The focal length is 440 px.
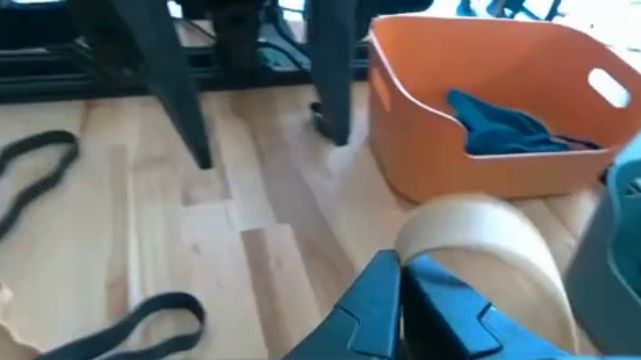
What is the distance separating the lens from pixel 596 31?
10.063ft

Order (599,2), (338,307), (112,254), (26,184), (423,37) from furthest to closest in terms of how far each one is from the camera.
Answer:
(599,2) → (423,37) → (26,184) → (112,254) → (338,307)

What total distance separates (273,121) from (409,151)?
180 mm

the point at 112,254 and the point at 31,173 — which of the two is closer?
the point at 112,254

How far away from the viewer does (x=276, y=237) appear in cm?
38.6

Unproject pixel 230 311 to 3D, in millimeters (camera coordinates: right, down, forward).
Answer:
(-66, 98, 331)

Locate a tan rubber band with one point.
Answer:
[492, 260]

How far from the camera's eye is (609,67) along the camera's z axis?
17.91 inches

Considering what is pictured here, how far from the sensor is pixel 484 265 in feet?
0.295

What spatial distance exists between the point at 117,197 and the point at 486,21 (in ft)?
1.378

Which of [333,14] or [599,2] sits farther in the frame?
[599,2]

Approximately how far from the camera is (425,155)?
0.376 m

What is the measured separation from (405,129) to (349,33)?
242mm

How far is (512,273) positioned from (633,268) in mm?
392

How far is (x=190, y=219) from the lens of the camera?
1.290ft

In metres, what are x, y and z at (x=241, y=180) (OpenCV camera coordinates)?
(-0.075, 0.000, 0.433)

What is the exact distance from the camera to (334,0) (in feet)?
0.481

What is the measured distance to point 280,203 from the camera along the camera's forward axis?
415 millimetres
